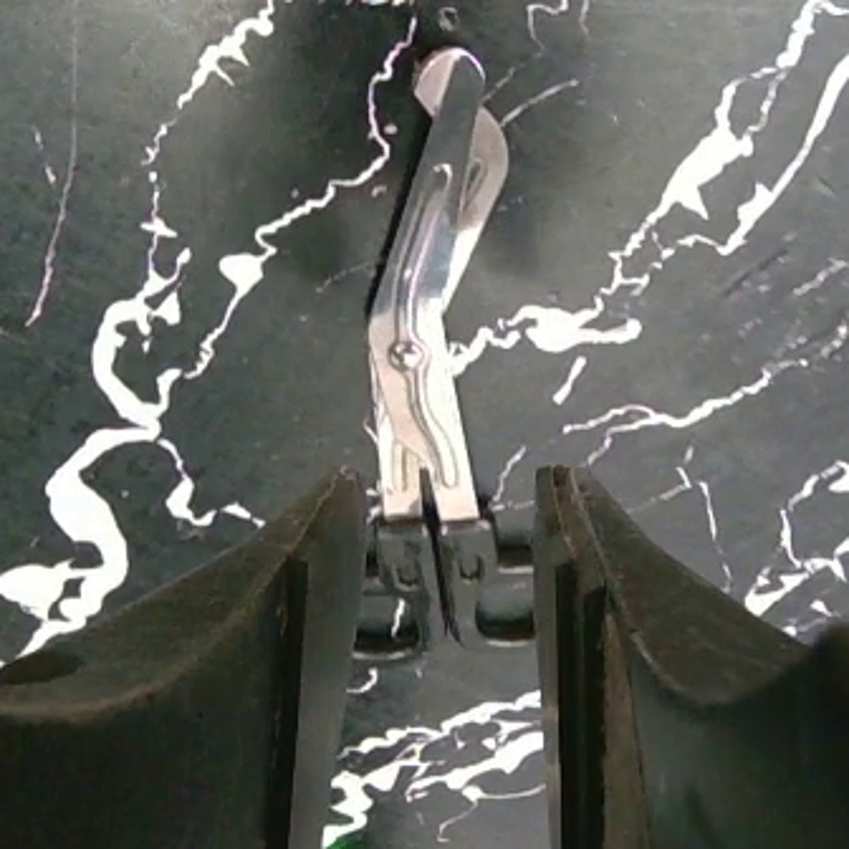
What left-right shift would put the TCP in line with the steel blades @ (428,319)? Give it in millimeters. Digits only. Count right as positive.
=> -4
Is the steel blades @ (428,319) still farther away than 20 millimetres along the line the tool tip is pointing? (yes/no)
=> yes
